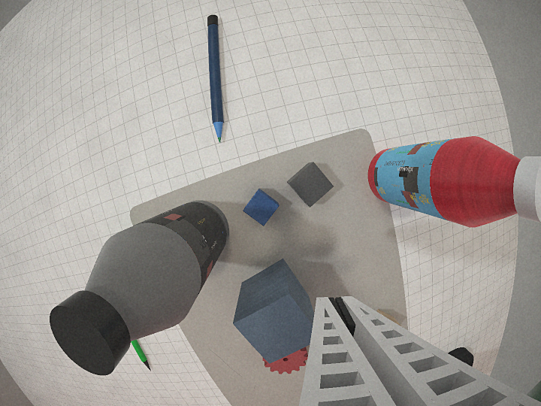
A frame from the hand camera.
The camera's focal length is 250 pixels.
<question>How far forward, along the gripper's axis, is the block at pixel (274, 313) from the tips of the jaws?</question>
<answer>70 millimeters.</answer>
<question>In this wrist-cam shot, should you move up or down to point straight at the pen at pixel (215, 75)?</question>
<answer>Up.</answer>
<question>Horizontal and vertical move so the jaws point at the bottle at pixel (458, 180)?</question>
<answer>Right: 73 millimeters, up: 49 millimeters.</answer>
